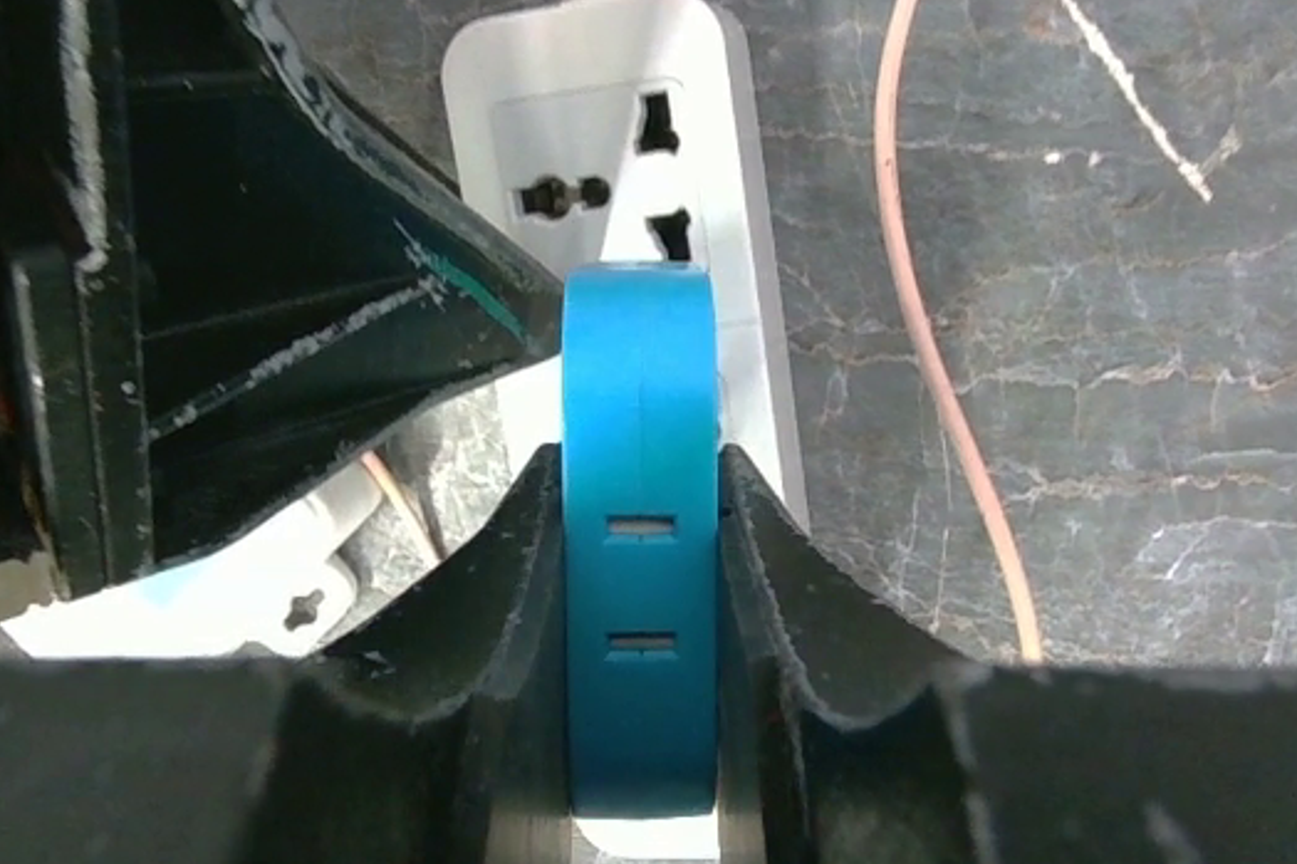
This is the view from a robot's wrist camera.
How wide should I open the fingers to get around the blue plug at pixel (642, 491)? 17 mm
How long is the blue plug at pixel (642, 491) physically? 62 mm
